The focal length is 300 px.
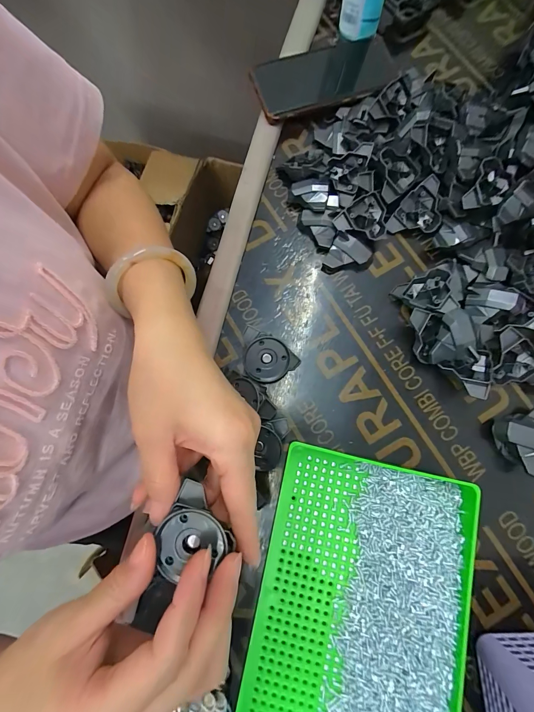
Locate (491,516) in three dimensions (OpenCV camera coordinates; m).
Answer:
(0.194, 0.138, 0.263)

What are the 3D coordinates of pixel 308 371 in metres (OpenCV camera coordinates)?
(0.041, 0.015, 0.294)

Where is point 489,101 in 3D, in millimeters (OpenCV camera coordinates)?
(231, -265, 316)

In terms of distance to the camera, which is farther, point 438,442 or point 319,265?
point 319,265

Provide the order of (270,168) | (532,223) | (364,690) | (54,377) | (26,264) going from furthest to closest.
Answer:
1. (270,168)
2. (532,223)
3. (364,690)
4. (54,377)
5. (26,264)

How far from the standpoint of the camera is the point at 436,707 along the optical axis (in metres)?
0.207

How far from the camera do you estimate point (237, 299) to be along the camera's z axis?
31.4 cm

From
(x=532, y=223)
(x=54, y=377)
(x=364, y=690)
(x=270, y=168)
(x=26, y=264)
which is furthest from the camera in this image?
(x=270, y=168)

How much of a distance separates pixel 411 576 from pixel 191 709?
20.2 centimetres

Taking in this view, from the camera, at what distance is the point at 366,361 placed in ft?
0.965

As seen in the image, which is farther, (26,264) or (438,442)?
(438,442)

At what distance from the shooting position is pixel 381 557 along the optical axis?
237 mm

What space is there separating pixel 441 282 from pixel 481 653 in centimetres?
30.2

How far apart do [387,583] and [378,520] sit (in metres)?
0.043

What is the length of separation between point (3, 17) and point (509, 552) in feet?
1.680

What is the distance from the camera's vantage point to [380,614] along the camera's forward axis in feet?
0.745

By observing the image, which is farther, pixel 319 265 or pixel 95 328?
pixel 319 265

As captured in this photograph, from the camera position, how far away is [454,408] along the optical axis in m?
0.283

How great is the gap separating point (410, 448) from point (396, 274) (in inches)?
6.74

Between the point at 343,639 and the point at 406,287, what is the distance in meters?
0.303

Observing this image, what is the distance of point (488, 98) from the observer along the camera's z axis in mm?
318

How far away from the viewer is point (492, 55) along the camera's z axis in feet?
1.194

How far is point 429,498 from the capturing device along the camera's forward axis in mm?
240
